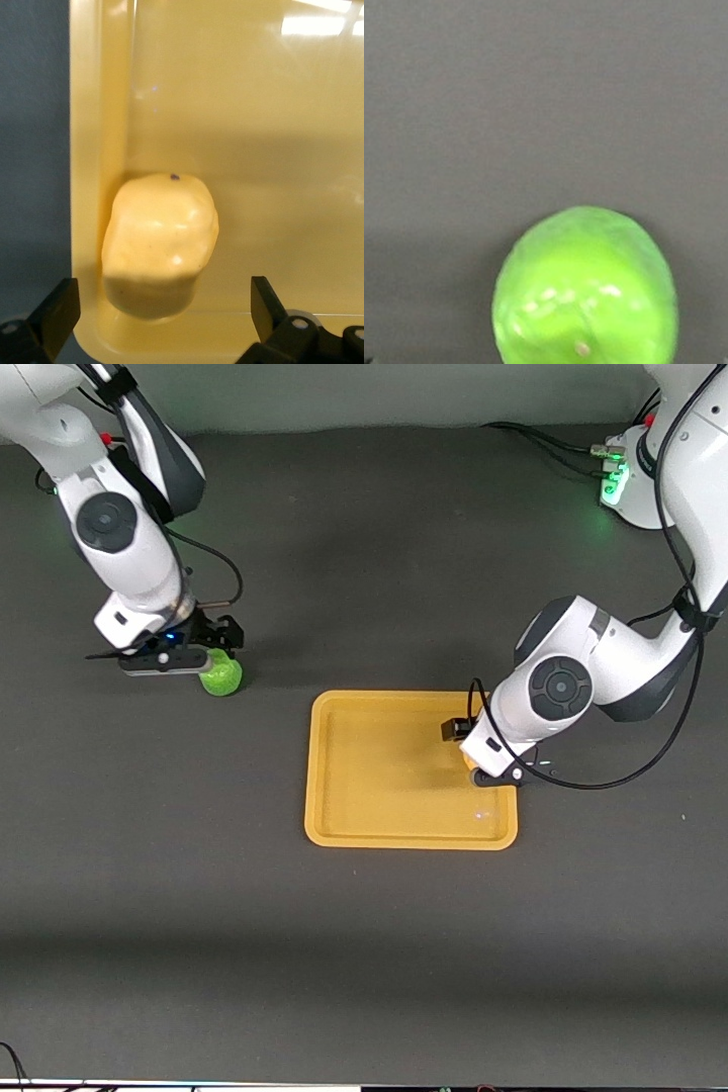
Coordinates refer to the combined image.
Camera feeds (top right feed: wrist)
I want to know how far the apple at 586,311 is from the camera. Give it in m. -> 0.206m
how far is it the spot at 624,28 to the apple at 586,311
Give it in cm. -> 12.1cm
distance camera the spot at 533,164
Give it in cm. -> 26.3cm
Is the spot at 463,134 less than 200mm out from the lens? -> nope
